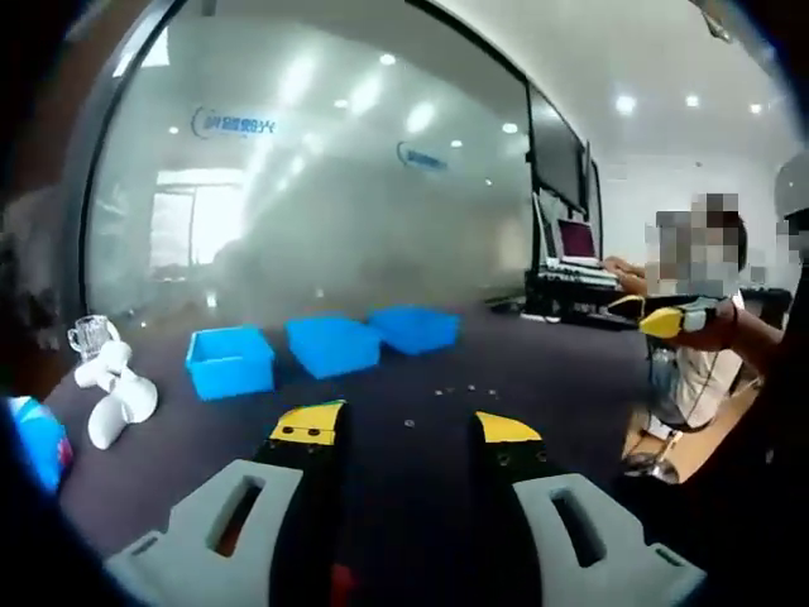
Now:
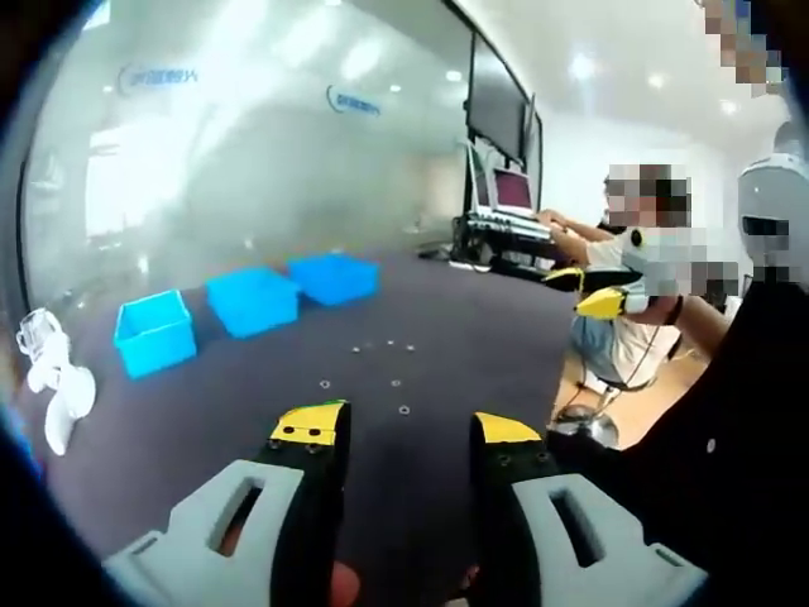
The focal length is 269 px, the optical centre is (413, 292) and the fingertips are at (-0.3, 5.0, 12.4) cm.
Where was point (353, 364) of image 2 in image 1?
[434, 406]
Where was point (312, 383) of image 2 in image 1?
[396, 422]
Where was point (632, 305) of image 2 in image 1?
[691, 323]
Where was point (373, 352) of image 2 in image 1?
[454, 395]
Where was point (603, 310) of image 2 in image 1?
[664, 328]
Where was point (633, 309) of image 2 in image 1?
[692, 327]
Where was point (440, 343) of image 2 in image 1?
[516, 388]
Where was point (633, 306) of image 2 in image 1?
[692, 324]
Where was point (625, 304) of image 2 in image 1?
[683, 322]
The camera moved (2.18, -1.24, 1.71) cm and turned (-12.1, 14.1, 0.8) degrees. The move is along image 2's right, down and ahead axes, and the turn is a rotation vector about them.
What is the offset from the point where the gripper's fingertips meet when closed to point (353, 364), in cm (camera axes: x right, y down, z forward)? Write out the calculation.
Match in image 1: (434, 406)
Lens distortion: too large to triangulate
Estimated depth ≈ 28.6 cm
Right of the camera ≈ -6.6 cm
Down from the camera ≈ 8.0 cm
From the fingertips = (right, down, depth) − fingertips = (-6.6, 8.0, 28.6) − (-0.3, 5.0, 12.4) = (-6.3, 3.0, 16.2) cm
Would the fingertips close on that exact spot? no
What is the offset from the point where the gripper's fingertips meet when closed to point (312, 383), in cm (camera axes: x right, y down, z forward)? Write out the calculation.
Match in image 1: (396, 422)
Lens distortion: too large to triangulate
Estimated depth ≈ 24.6 cm
Right of the camera ≈ -10.1 cm
Down from the camera ≈ 9.1 cm
From the fingertips = (right, down, depth) − fingertips = (-10.1, 9.1, 24.6) − (-0.3, 5.0, 12.4) = (-9.8, 4.1, 12.2) cm
Would the fingertips close on that exact spot? no
